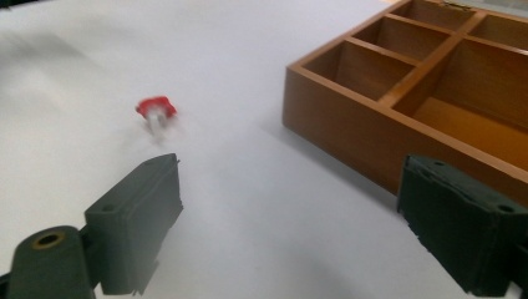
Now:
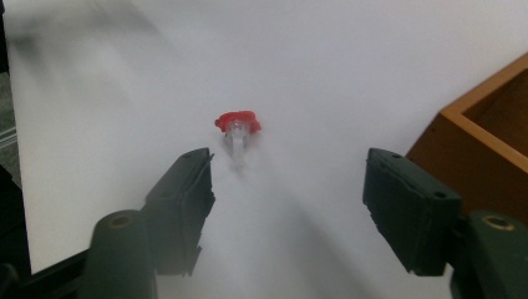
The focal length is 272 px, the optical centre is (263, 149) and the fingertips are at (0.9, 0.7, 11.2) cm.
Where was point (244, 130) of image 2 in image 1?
[161, 112]
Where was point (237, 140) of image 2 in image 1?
[152, 116]
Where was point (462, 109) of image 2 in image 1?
[302, 63]
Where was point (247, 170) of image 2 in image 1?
[166, 141]
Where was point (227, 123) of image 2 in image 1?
[146, 109]
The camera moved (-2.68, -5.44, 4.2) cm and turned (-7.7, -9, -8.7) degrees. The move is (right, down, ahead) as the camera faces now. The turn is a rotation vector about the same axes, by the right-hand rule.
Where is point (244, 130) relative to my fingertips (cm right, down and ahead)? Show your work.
In image 1: (161, 112)
Lens distortion: small
Without the rotation = (161, 112) rotated by (7.7, 9, 8.7) degrees = (214, 65)
Parallax in y = 65 − 130 = -65 px
Pixels from centre = 65 − 149 = -84 px
Depth = (focal length × move down − pixels from centre × move ahead) / parallax = (272 × (-5.44) − (-84) × 4.2) / (-65) = (-1479.68 − (-352.8)) / (-65) = -1126.88 / (-65) = 17.3 cm
Right of the camera = (x − centre x) × depth / focal length = (244 − 263) × 17.3 / 272 = -1.2 cm
Down from the camera = (y − centre y) × depth / focal length = (130 − 149) × 17.3 / 272 = -1.2 cm
From the fingertips = (right, down, depth) − fingertips = (-1.2, -1.2, 17.3) − (0.9, 0.7, 11.2) = (-2.1, -1.9, 6.1) cm
Is that point where the fingertips would close? no
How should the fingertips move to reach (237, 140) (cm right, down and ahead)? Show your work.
In image 1: (152, 116)
Lens distortion: small
Without the rotation = (152, 116) rotated by (7.7, 9, 8.7) degrees = (205, 68)
Parallax in y = 68 − 140 = -72 px
Pixels from centre = 68 − 149 = -81 px
Depth = (focal length × move down − pixels from centre × move ahead) / parallax = (272 × (-5.44) − (-81) × 4.2) / (-72) = (-1479.68 − (-340.2)) / (-72) = -1139.48 / (-72) = 15.8 cm
Right of the camera = (x − centre x) × depth / focal length = (237 − 263) × 15.8 / 272 = -1.5 cm
Down from the camera = (y − centre y) × depth / focal length = (140 − 149) × 15.8 / 272 = -0.5 cm
From the fingertips = (right, down, depth) − fingertips = (-1.5, -0.5, 15.8) − (0.9, 0.7, 11.2) = (-2.4, -1.2, 4.6) cm
Is that point where the fingertips would close? no
